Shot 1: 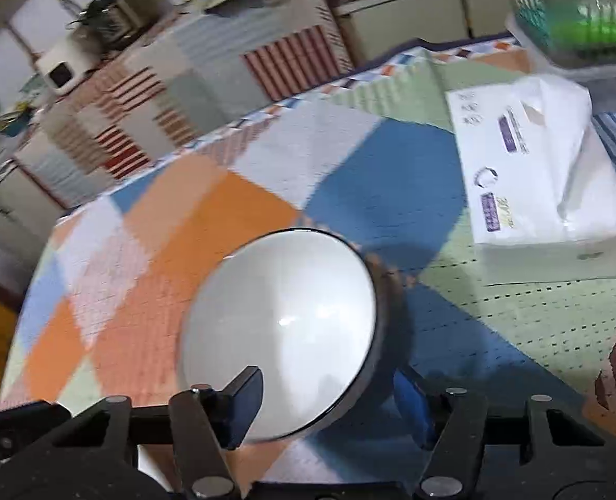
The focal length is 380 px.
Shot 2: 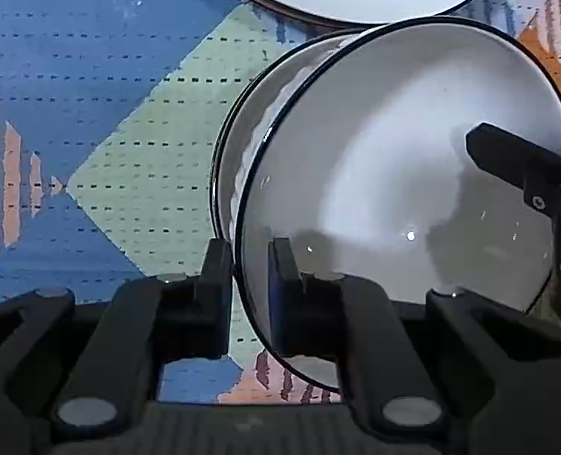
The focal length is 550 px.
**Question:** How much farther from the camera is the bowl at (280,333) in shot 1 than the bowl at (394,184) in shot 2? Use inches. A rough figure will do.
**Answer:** 2

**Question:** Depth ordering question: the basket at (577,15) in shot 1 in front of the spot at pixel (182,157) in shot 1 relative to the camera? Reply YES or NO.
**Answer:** YES

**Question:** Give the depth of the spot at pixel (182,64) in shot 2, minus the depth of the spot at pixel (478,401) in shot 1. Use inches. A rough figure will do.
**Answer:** 7

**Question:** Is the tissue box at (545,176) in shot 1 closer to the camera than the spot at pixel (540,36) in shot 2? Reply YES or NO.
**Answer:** YES

